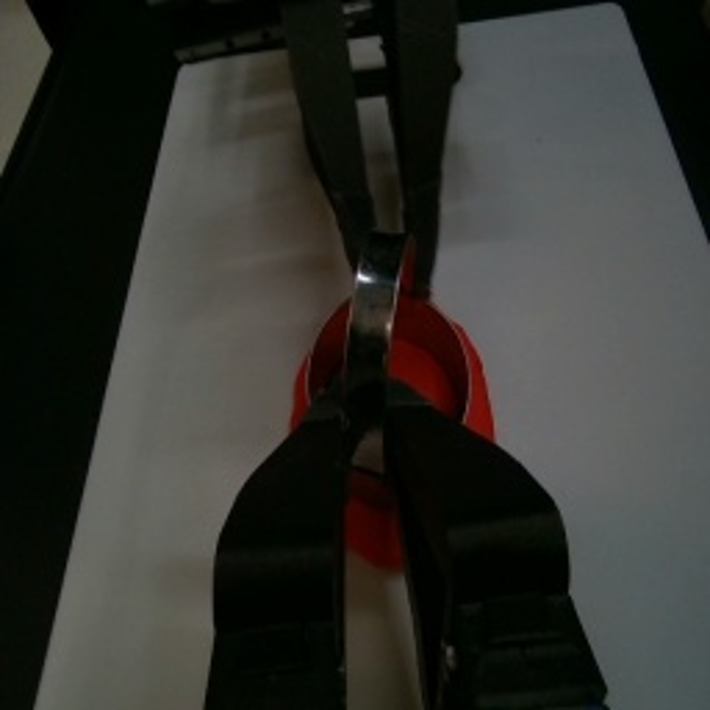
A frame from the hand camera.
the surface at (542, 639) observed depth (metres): 0.067
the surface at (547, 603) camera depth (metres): 0.070
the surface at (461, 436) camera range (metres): 0.100
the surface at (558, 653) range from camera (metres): 0.065
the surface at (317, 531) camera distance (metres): 0.074
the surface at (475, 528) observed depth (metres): 0.072
